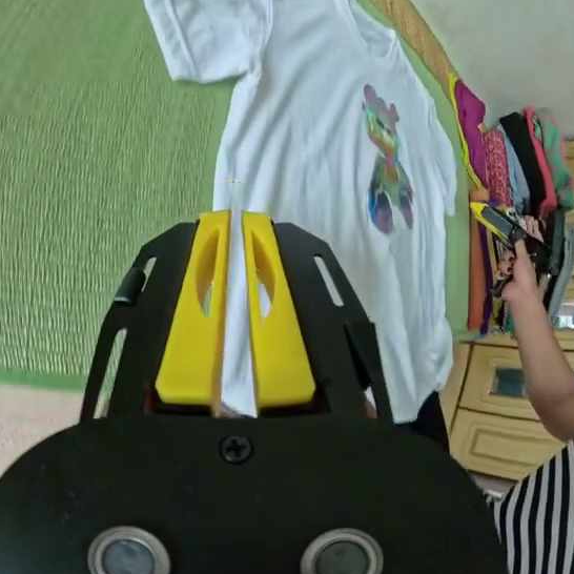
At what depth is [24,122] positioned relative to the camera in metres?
0.12

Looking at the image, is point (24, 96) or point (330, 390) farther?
point (24, 96)

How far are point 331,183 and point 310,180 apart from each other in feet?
0.12

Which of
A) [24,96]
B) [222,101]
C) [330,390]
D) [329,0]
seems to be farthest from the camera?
[329,0]

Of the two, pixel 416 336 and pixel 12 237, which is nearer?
pixel 12 237

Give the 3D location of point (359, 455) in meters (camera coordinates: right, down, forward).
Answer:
(0.015, 0.034, 0.055)

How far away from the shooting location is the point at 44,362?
145 millimetres

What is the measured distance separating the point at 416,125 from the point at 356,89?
0.721ft

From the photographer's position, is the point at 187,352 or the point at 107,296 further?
the point at 107,296

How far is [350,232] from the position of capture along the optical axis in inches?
13.76

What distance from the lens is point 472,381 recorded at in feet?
4.99

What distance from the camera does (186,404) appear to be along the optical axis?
0.211ft

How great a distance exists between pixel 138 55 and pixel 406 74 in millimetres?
559

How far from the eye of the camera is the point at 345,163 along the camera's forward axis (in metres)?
0.34

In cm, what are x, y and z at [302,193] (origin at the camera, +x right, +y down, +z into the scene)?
(1.7, -9.3, 29.2)

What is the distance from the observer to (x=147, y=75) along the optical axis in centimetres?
17.2

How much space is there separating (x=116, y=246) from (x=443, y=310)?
0.61 m

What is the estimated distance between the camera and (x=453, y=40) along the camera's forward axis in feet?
2.30

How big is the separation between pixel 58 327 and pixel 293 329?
0.522 ft

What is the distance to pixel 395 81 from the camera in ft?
1.49

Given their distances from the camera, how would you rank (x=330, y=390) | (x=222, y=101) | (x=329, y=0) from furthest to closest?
(x=329, y=0) → (x=222, y=101) → (x=330, y=390)

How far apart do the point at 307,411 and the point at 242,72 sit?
0.918 feet

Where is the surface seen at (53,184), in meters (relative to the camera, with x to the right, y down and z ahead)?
(-0.146, -0.059, 0.140)
